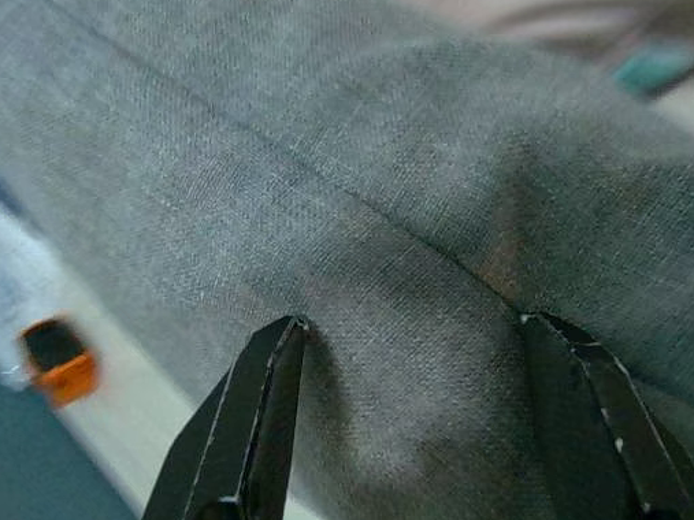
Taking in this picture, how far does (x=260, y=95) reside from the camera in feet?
0.37

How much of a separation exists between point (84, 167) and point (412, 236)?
0.08m

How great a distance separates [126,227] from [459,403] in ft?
0.27

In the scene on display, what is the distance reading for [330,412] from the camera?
0.11 meters

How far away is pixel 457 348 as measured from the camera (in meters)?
0.10

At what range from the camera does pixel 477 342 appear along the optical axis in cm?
9.9

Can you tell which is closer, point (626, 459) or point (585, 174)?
point (626, 459)

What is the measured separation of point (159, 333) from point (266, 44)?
69mm

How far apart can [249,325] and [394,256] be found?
3.4 centimetres

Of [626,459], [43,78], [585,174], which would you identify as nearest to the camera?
[626,459]

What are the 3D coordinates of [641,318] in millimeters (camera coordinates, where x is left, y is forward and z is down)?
(-50, 92, 10)

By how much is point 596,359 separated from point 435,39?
0.07 m

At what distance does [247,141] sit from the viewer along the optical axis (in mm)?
112

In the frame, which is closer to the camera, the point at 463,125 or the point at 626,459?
the point at 626,459

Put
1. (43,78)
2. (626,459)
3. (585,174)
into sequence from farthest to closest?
(43,78)
(585,174)
(626,459)

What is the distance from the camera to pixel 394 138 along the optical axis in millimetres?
103

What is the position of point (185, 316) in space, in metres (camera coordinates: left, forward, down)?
(0.035, 0.122, 0.012)

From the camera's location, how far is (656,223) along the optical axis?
3.61 inches

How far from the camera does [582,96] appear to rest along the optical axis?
0.344 ft

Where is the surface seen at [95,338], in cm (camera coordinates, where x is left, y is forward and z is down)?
(25.5, 57.5, 8.0)

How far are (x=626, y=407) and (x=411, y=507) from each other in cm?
4.6

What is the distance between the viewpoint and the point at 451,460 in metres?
0.10
